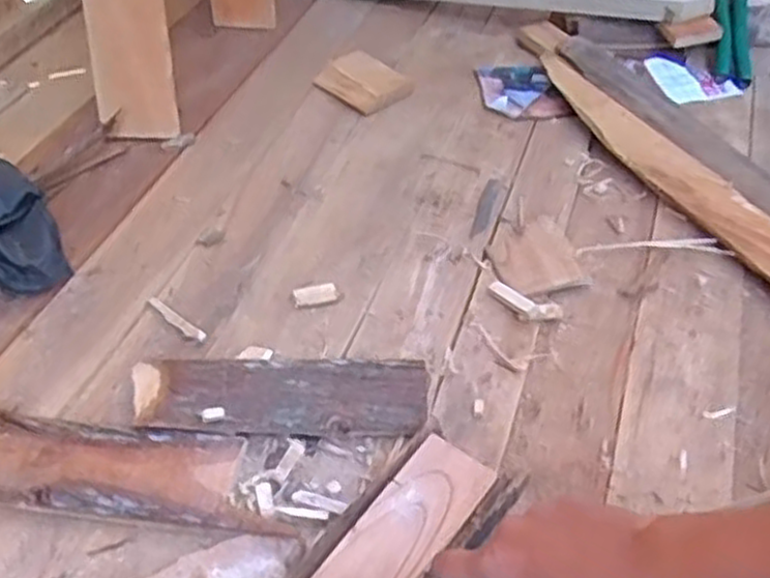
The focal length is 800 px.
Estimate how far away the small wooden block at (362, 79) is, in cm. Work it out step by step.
Edge pixels: (329, 62), (395, 102)
Actual size ≈ 10.2 cm
Apparent size = √((395 − 329)² + (102 − 62)²) = 77 px
Distance from the camera = focal length × actual size ÷ apparent size = 800 × 10.2 ÷ 77 = 106.0 cm
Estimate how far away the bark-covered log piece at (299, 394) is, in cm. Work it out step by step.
Edge pixels: (132, 397), (428, 397)
Actual size ≈ 25.2 cm
Apparent size = 428 − 132 = 296 px
Distance from the camera = focal length × actual size ÷ apparent size = 800 × 25.2 ÷ 296 = 68.1 cm
